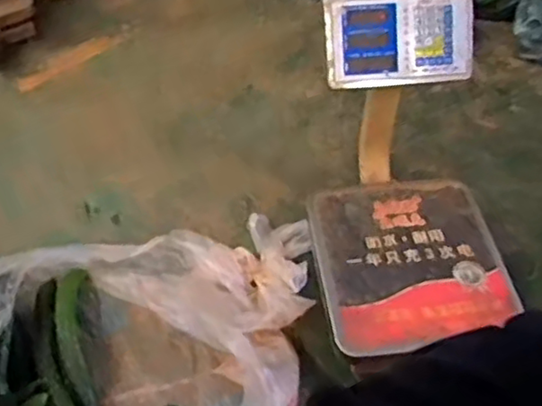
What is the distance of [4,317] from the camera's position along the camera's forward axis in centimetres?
94.8

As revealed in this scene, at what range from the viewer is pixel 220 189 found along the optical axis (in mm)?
1306

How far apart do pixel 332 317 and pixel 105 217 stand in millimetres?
517

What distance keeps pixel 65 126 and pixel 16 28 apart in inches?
13.22

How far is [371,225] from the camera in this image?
115.9cm

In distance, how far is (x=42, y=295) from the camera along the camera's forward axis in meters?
1.083

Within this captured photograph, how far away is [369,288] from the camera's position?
106.2cm

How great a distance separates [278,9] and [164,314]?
3.217 ft

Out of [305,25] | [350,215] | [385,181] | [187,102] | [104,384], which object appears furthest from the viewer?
[305,25]

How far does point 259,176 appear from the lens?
4.279 ft

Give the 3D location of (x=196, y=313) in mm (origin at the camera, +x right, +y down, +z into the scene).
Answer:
(-115, 171, 1004)

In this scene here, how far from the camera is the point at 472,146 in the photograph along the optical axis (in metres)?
1.463

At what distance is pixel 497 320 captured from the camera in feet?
3.407

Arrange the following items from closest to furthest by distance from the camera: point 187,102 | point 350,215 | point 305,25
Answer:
point 350,215 → point 187,102 → point 305,25

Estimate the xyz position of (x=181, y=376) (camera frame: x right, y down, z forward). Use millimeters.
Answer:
(-145, 280, 1050)

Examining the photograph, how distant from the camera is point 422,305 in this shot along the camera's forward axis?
1031 mm

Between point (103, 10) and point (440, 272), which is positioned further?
point (103, 10)

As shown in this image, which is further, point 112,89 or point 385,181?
point 112,89

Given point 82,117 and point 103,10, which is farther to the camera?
point 103,10

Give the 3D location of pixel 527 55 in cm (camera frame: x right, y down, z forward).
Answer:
(63.5, -36.7, 162.7)

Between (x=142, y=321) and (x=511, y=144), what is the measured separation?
0.879 meters

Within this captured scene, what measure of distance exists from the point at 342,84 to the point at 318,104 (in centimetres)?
53.7

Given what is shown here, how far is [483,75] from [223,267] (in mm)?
925
